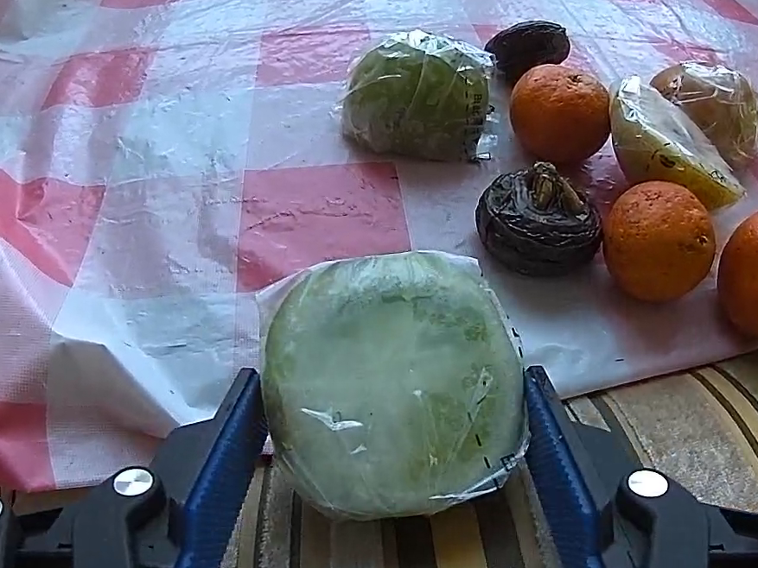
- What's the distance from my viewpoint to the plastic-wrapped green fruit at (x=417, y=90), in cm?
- The plastic-wrapped green fruit at (x=417, y=90) has a depth from the camera of 18.6 cm.
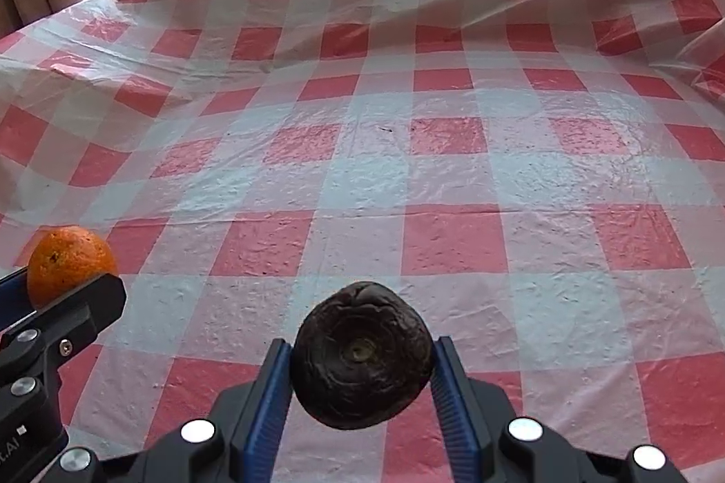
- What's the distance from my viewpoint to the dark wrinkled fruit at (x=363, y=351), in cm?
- The dark wrinkled fruit at (x=363, y=351) has a depth from the camera of 11.2 cm.
